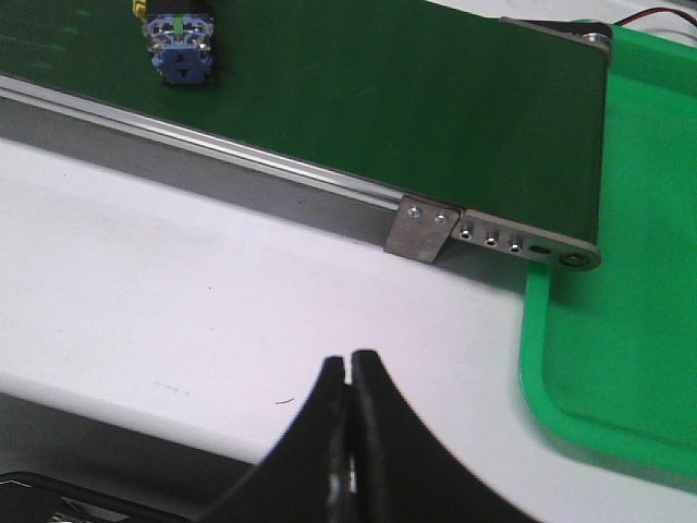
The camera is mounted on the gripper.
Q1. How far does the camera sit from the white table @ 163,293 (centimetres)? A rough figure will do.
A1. 33cm

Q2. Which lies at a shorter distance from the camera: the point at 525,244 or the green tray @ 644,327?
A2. the point at 525,244

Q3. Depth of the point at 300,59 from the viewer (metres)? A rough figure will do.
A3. 0.33m

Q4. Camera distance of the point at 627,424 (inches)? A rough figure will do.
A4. 13in

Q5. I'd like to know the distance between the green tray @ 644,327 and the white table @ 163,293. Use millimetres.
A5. 307mm

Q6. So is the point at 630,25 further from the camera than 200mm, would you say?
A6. yep

